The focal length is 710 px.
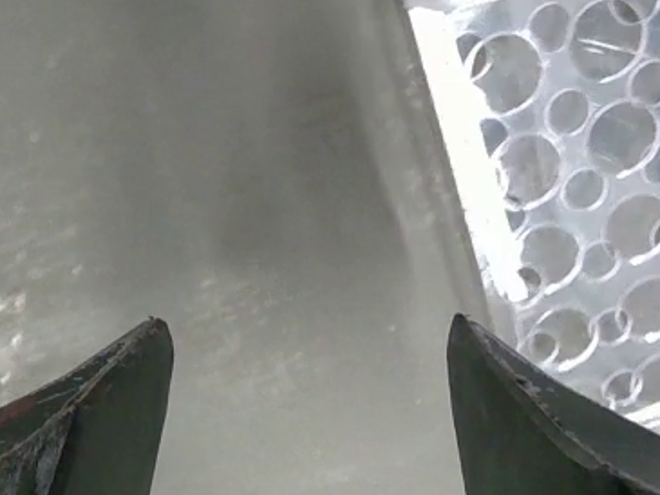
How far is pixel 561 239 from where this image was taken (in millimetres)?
175

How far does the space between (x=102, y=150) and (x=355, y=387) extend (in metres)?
0.087

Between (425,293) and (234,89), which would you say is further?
(425,293)

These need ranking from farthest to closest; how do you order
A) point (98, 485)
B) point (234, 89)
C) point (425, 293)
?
point (425, 293)
point (234, 89)
point (98, 485)

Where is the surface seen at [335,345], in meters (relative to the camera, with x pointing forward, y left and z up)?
(0.182, -0.001, -0.025)

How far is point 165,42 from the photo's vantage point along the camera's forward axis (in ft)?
0.496

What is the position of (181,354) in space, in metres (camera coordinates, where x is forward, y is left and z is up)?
(0.180, 0.038, -0.027)

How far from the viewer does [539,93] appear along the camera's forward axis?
0.529 ft

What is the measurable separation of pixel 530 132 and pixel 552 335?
0.055 meters

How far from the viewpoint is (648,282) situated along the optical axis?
18.2 cm

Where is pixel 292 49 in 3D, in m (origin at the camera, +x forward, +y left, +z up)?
(0.154, 0.008, 0.043)

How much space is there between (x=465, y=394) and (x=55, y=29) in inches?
4.43

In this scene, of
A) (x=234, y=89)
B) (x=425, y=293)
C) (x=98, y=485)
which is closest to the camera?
(x=98, y=485)

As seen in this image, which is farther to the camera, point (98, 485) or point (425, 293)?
point (425, 293)

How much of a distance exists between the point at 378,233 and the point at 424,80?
0.124 feet

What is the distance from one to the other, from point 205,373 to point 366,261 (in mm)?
51

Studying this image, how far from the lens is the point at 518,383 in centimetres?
10.7

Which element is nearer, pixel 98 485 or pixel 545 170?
pixel 98 485

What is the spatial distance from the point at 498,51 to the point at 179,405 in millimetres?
118

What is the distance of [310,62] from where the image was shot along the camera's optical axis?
0.509 ft

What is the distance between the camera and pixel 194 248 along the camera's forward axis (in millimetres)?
169

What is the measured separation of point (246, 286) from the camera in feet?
0.571

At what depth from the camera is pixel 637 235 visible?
0.579 feet
